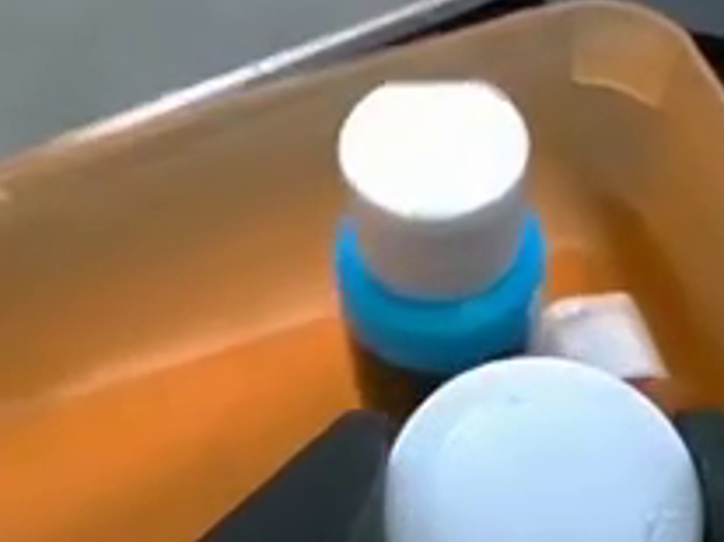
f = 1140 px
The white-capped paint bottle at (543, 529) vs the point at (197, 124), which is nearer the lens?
the white-capped paint bottle at (543, 529)

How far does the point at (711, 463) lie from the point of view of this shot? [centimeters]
9.0 centimeters

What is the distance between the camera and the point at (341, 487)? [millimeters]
86 millimeters

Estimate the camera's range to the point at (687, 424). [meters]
0.098 meters

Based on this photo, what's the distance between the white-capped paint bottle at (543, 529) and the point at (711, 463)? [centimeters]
1.5 centimeters

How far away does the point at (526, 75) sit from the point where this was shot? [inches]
9.1 inches

